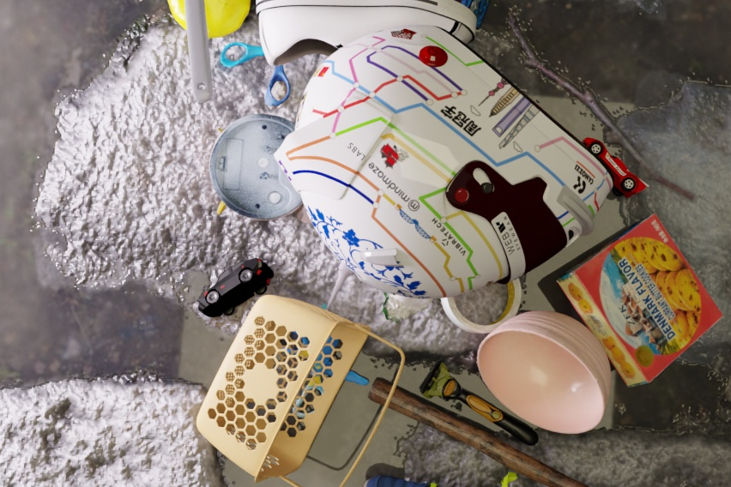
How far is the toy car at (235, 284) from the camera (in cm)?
89.4
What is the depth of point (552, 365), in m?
0.822
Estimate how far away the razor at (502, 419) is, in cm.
89.5
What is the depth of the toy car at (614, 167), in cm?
90.6
